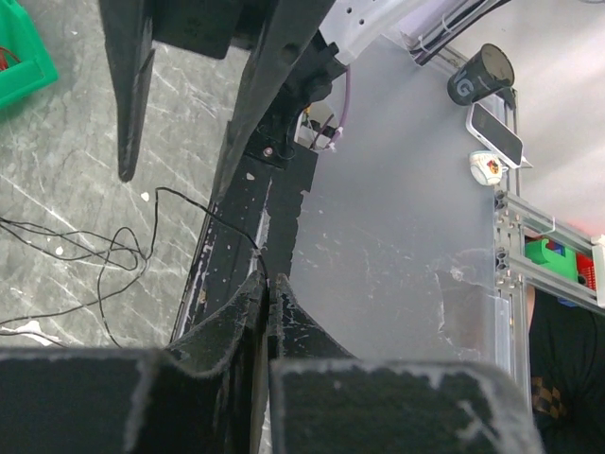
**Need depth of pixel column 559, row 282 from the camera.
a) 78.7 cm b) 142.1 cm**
a)

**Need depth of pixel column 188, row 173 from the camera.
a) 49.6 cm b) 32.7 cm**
a)

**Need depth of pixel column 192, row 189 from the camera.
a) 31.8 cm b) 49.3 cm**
b)

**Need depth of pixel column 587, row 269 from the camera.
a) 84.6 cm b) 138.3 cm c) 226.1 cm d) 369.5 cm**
a)

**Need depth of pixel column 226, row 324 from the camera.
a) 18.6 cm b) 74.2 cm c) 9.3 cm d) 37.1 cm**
c)

